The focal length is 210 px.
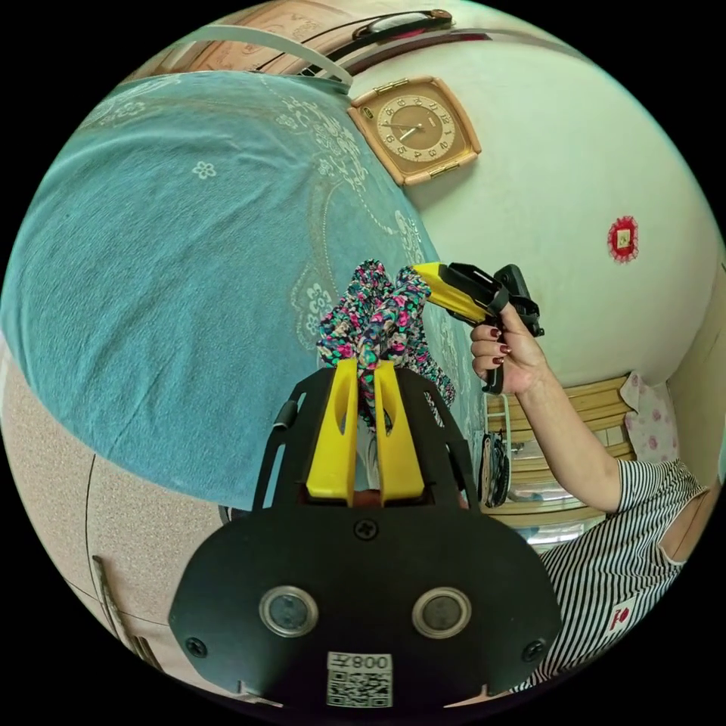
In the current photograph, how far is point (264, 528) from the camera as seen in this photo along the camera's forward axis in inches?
1.76

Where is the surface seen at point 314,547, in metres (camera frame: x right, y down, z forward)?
(-0.013, 0.046, 0.042)

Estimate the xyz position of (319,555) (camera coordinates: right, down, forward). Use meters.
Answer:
(-0.012, 0.047, 0.041)

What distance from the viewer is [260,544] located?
0.041 metres

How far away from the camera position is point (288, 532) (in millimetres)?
45

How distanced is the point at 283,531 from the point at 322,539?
1.1 centimetres

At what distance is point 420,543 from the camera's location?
0.043m

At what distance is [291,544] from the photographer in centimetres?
4.2

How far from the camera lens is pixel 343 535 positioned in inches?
1.79

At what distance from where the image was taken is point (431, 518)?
49 millimetres

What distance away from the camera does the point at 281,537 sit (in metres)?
0.043

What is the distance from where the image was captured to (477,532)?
44 millimetres

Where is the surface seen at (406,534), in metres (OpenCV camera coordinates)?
(0.011, 0.043, 0.046)
